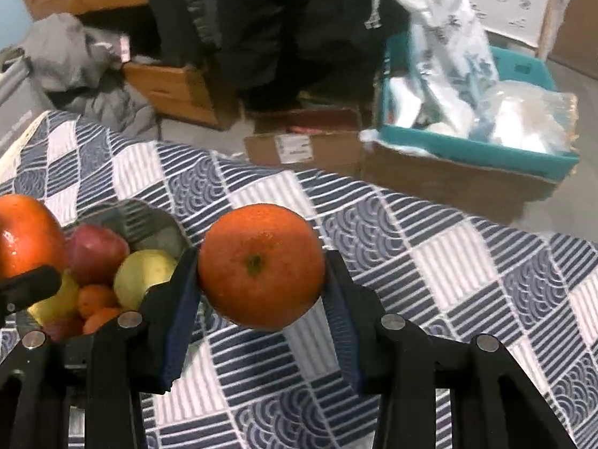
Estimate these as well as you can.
I'd like to know the width of the orange at <260, 263>. In centimetres, please. Answer: 4.1
Using depth, how far is the smooth teal plastic crate at <513, 67> from the red apple at <97, 251>? In centimetres, please. Answer: 76.6
